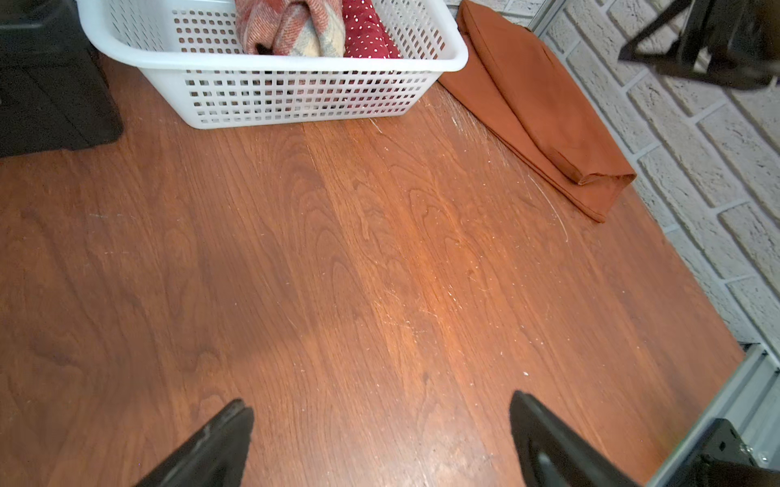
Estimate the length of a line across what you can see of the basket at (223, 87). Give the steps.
True span ~ 30.5 cm
Edge pixels: (128, 64), (464, 64)
Span in pixels = 464 - 128 = 336 px
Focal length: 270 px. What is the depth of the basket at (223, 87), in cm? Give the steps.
Depth = focal length * true span / span in pixels = 270 * 30.5 / 336 = 24.5 cm
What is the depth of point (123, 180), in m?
0.258
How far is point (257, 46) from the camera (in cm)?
26.6
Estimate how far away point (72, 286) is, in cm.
21.9
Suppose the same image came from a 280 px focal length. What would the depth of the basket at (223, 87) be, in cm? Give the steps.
Depth = focal length * true span / span in pixels = 280 * 30.5 / 336 = 25.4 cm
